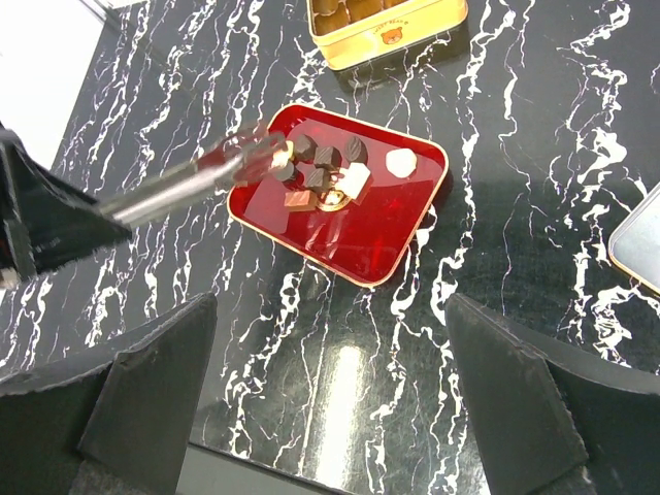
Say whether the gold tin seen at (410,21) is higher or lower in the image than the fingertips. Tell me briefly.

The gold tin seen at (410,21) is higher in the image.

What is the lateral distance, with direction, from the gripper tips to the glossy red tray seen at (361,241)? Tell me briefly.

Roughly 3.2cm right.

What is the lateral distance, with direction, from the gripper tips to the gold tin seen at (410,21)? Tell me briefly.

Roughly 9.2cm right.

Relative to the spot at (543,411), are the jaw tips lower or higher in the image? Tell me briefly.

In the image, the jaw tips appear higher than the spot at (543,411).

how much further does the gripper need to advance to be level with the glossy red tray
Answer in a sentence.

That'd be 21.1cm.

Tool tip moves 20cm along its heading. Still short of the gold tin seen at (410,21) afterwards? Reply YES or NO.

YES

